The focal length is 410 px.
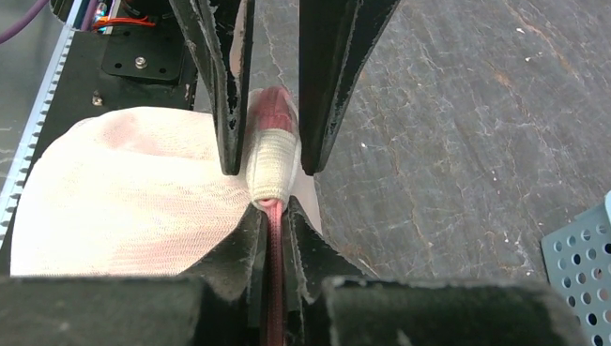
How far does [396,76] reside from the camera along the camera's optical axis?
0.433m

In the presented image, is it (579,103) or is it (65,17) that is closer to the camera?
(65,17)

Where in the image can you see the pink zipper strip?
(271,241)

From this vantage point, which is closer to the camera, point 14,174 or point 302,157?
point 302,157

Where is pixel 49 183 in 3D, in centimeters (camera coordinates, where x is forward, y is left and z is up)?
(15.7, 10.3, -0.4)

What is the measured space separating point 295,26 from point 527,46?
0.288 m

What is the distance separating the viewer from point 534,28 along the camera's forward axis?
518 mm

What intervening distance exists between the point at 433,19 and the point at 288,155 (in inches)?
16.97

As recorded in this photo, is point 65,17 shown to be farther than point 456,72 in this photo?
No

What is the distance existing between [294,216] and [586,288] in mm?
305

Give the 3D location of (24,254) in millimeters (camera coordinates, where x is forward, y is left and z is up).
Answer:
(150, 108, -32)

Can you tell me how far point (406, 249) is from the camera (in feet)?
1.144

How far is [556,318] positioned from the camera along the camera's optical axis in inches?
1.34

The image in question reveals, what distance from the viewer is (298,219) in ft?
0.378

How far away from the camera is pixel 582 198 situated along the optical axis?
0.413 metres

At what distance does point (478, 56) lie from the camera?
473 mm

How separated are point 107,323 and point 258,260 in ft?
0.188

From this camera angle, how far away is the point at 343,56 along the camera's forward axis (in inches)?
4.58
